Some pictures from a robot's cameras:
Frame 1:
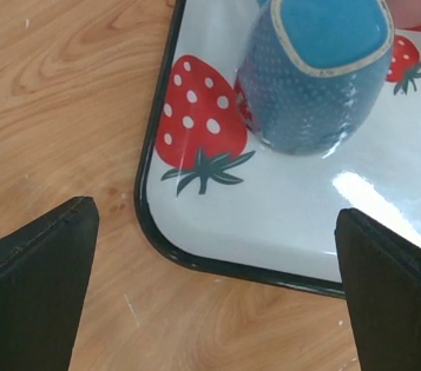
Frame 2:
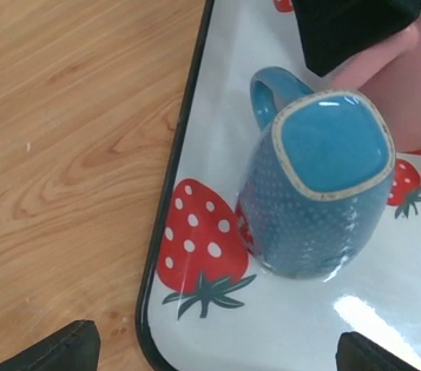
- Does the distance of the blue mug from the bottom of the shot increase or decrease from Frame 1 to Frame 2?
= decrease
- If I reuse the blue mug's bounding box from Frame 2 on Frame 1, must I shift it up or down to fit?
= up
